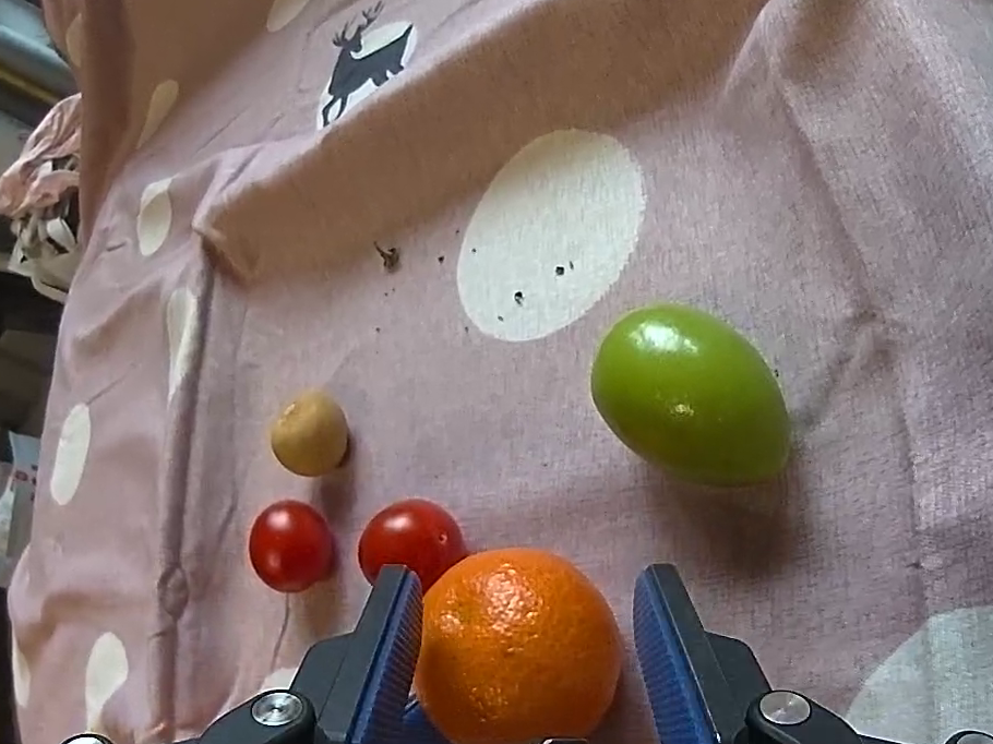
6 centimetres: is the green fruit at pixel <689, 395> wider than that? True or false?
False
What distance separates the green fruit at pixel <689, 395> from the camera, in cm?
12.7
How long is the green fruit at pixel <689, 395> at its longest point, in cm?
4.5
